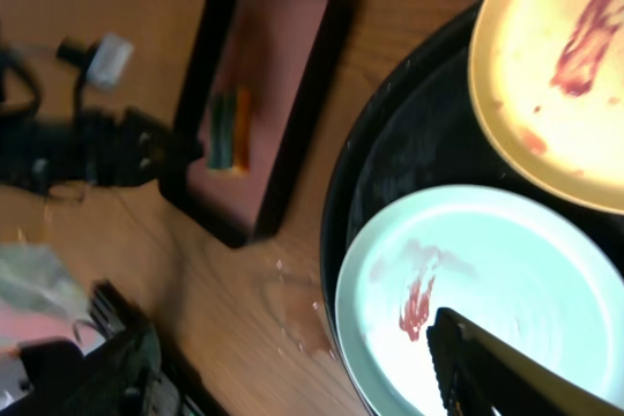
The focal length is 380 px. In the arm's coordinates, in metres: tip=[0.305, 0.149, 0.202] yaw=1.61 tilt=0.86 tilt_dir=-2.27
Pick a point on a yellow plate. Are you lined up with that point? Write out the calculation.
Yellow plate: at (563, 80)
Where the gripper would land, going straight down: (486, 284)
Gap right in the image ≈ 0.050 m
Gap up in the image ≈ 0.122 m
Image right, in the arm's axes = (cos(yaw), sin(yaw)) = (cos(1.61), sin(1.61)) = (-0.039, 0.999)
Image up, in the arm's axes = (-sin(yaw), cos(yaw)) = (-0.999, -0.039)
Move = gap right × image right + gap up × image up = 0.050 × (-0.039, 0.999) + 0.122 × (-0.999, -0.039) = (-0.124, 0.045) m
Goal = tip + move = (0.305, 0.149) + (-0.124, 0.045) = (0.181, 0.194) m
Distance to move = √((-0.124)² + 0.045²) = 0.132 m
Lined up (within 0.02 m)? 0.132 ≥ 0.02, so no
